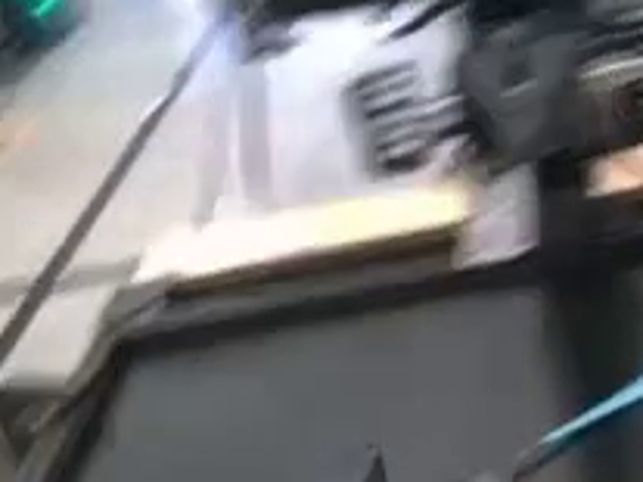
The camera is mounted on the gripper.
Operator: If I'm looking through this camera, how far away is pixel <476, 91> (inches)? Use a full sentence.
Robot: In this image, the depth of pixel <476, 91> is roughly 21.2 inches.
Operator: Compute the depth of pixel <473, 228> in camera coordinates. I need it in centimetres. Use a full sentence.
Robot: Looking through the camera, pixel <473, 228> is about 79.1 centimetres away.
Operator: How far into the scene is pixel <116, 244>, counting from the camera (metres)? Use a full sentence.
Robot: Pixel <116, 244> sits 3.180 metres from the camera.
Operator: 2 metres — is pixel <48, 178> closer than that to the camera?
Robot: no
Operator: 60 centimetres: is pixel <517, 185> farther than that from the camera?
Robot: yes
